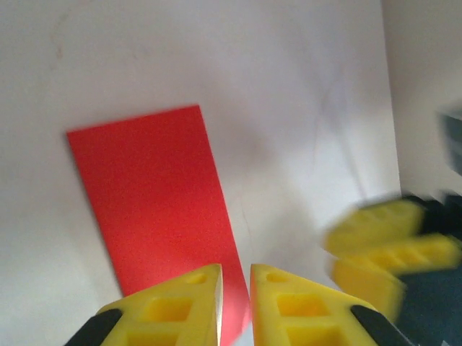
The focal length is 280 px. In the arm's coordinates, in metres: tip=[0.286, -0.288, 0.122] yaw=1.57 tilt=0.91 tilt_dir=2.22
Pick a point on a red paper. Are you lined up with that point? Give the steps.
Red paper: pixel (146, 167)
Going straight down, the gripper lands at: (108, 239)
Gap right in the picture ≈ 0.024 m
Gap up in the picture ≈ 0.043 m
Picture right, in the arm's axes = (cos(yaw), sin(yaw)) = (cos(1.57), sin(1.57)) = (0.001, 1.000)
Picture up, in the arm's axes = (-sin(yaw), cos(yaw)) = (-1.000, 0.001)
Move = gap right × picture right + gap up × picture up = 0.024 × (0.001, 1.000) + 0.043 × (-1.000, 0.001) = (-0.043, 0.024) m
Target = tip + move = (0.286, -0.288) + (-0.043, 0.024) = (0.243, -0.264) m
Length of the move = √((-0.043)² + 0.024²) = 0.049 m
Lined up (within 0.02 m)? 0.049 ≥ 0.02, so no
